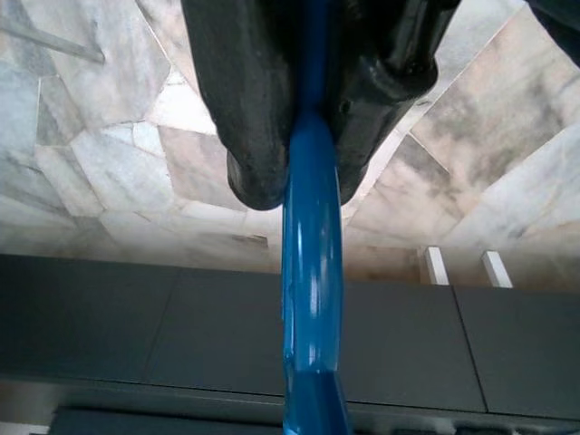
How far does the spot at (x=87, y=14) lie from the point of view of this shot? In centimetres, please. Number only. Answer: 76.2
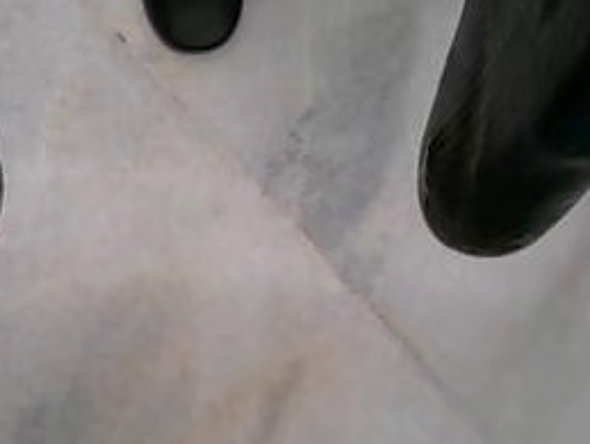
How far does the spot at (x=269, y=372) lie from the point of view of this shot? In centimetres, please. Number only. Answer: 65.3
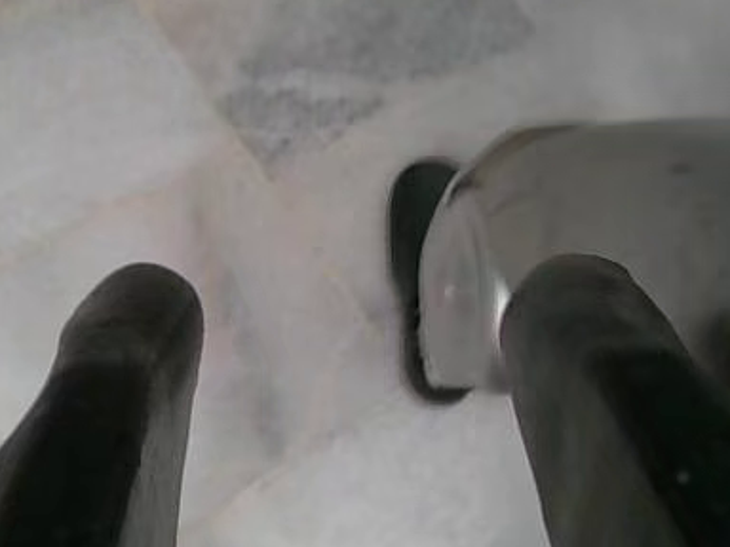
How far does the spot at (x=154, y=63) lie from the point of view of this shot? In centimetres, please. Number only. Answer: 58.9
